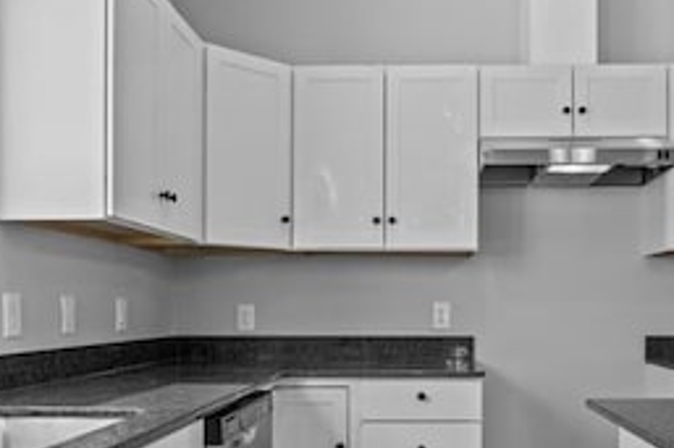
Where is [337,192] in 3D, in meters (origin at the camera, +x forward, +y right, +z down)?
(3.59, 0.01, -0.13)

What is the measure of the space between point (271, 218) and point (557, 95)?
4.39 ft

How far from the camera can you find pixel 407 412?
3.18 m

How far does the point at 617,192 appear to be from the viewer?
380cm

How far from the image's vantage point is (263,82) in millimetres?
3583

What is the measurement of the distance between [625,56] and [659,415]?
246 cm

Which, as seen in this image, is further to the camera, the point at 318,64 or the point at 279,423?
the point at 318,64

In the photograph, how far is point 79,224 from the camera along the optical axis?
2.55 meters

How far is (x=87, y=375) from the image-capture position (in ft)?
9.60

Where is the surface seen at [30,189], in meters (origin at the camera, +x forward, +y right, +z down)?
(2.45, -0.88, -0.09)

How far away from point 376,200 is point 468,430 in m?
1.07

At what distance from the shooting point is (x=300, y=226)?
360 centimetres

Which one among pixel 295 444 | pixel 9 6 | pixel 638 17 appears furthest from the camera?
pixel 638 17

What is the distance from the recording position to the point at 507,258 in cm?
383

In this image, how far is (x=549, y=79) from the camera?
3.52 m

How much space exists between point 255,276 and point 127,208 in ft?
4.81

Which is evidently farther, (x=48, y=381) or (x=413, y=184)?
(x=413, y=184)

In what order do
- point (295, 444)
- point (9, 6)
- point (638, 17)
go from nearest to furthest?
point (9, 6) → point (295, 444) → point (638, 17)

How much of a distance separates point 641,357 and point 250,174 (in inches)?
78.6

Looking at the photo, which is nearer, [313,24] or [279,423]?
[279,423]

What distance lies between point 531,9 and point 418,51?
572 mm

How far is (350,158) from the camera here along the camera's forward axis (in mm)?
3598

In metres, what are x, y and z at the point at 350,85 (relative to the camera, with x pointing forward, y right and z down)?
(3.62, 0.07, -0.59)
